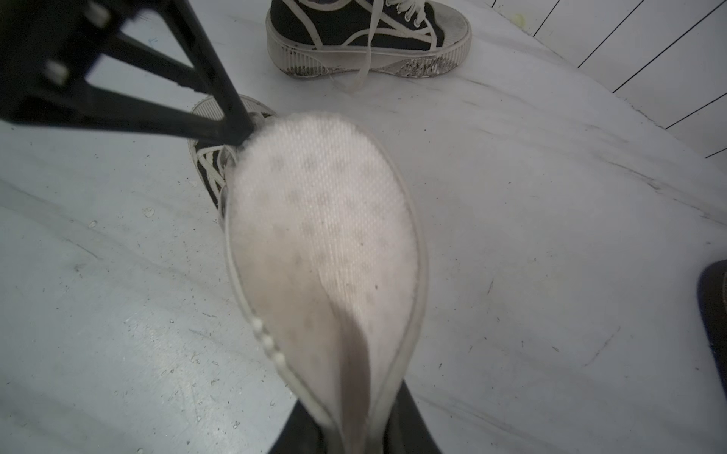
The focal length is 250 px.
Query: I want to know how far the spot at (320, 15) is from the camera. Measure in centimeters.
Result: 25.2 centimetres.
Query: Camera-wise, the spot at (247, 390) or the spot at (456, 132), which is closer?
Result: The spot at (247, 390).
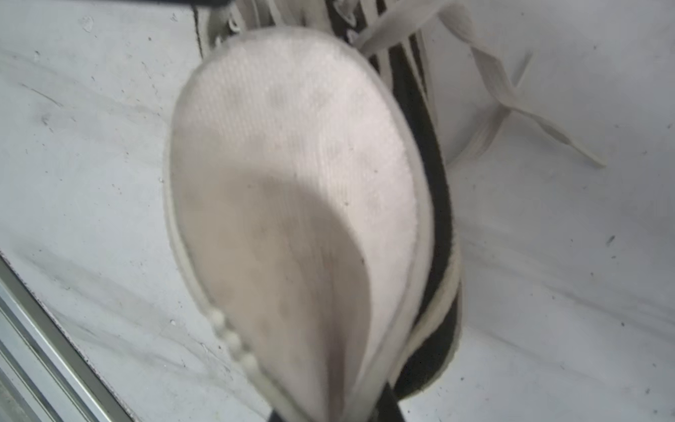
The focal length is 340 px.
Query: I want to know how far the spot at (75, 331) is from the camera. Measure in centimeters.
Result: 24.2 centimetres.
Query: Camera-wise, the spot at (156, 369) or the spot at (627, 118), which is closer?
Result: The spot at (627, 118).
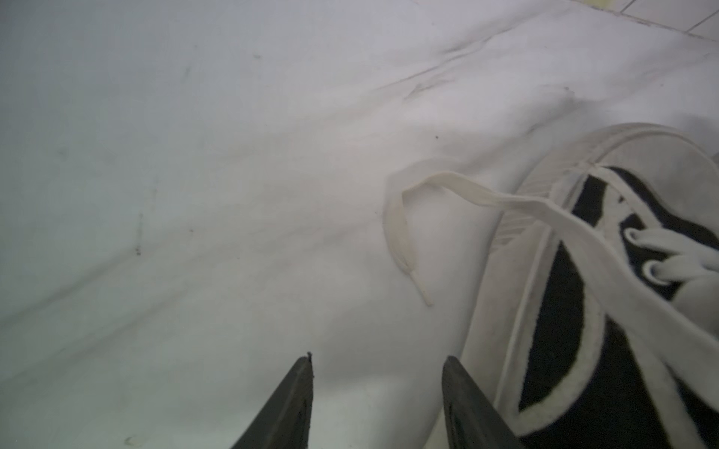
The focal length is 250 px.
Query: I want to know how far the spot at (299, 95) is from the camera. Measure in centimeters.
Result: 12.5 centimetres.
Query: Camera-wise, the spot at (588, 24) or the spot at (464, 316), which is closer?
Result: The spot at (464, 316).
